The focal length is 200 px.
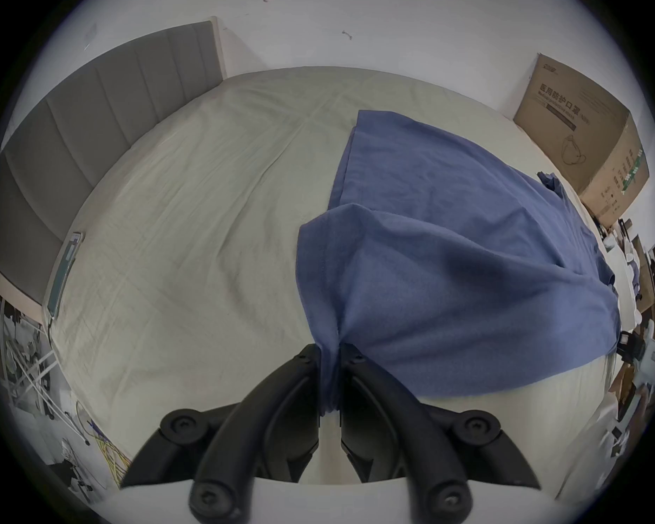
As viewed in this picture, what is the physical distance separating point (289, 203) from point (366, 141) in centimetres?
13.8

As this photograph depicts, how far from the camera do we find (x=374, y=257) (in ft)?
0.47

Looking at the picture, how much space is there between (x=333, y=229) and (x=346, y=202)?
0.04m

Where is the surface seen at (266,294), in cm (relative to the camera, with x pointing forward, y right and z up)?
(13.3, -4.2, -2.3)

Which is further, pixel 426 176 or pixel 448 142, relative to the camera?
pixel 448 142

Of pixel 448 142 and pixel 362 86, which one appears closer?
pixel 448 142

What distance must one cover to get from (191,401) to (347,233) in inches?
6.60

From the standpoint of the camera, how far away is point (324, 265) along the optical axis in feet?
0.45

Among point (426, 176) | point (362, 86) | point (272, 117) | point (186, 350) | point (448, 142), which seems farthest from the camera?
point (362, 86)

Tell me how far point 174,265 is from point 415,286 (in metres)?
0.20

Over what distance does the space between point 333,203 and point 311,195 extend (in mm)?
22

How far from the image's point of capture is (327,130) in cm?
24.1

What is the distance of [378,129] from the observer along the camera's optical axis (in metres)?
0.23

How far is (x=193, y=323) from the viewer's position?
0.395 feet

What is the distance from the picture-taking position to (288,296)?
0.13 meters

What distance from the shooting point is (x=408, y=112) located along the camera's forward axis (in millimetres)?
302

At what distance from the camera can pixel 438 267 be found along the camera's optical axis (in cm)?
13.6

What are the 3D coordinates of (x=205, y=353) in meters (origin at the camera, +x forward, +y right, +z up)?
(0.112, -0.084, -0.063)

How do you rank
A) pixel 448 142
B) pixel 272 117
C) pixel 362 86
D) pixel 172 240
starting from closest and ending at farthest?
pixel 172 240, pixel 448 142, pixel 272 117, pixel 362 86

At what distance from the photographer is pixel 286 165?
0.656ft

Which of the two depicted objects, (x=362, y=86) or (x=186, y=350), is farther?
(x=362, y=86)

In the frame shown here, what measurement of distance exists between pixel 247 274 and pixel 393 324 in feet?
0.35

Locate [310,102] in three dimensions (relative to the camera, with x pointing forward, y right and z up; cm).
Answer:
(30.4, -3.5, 30.7)
